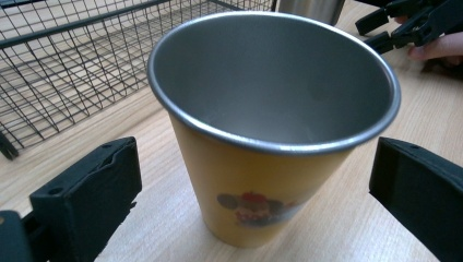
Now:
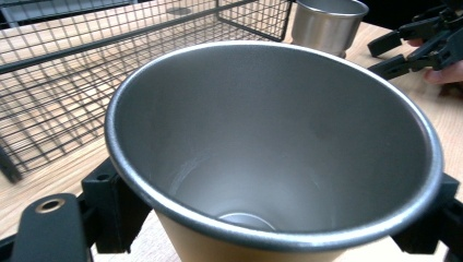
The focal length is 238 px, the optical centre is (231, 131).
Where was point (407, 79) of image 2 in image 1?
[392, 56]
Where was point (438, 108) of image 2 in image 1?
[419, 84]
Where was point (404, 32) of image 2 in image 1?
[391, 9]
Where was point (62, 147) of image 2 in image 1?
[56, 126]
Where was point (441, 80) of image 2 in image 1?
[423, 56]
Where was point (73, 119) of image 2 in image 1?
[65, 99]
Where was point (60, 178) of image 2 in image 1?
[55, 154]
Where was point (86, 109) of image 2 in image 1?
[77, 90]
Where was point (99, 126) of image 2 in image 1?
[91, 105]
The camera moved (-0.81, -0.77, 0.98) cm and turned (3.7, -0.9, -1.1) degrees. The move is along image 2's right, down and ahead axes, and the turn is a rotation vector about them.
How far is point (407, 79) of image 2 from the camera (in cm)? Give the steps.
In image 1: (392, 56)
Lens distortion: small
Corrected for the turn = (392, 56) rotated by (-3.7, 0.9, 1.1) degrees = (396, 75)
Shift in x = 396 - 407 = -11 px
Pixels from centre = 396 - 231 = 165 px
Depth = (focal length * move right - pixels from centre * move ahead) / shift = (238 * (-0.81) - 165 * 0.98) / (-11) = (-192.78 - 161.7) / (-11) = -354.48 / (-11) = 32.2 cm
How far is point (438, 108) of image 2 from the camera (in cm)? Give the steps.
In image 1: (419, 84)
Lens distortion: small
Corrected for the turn = (419, 84) rotated by (-3.7, 0.9, 1.1) degrees = (424, 103)
Shift in x = 424 - 438 = -14 px
Pixels from centre = 424 - 231 = 193 px
Depth = (focal length * move right - pixels from centre * move ahead) / shift = (238 * (-0.81) - 193 * 0.98) / (-14) = (-192.78 - 189.14) / (-14) = -381.92 / (-14) = 27.3 cm
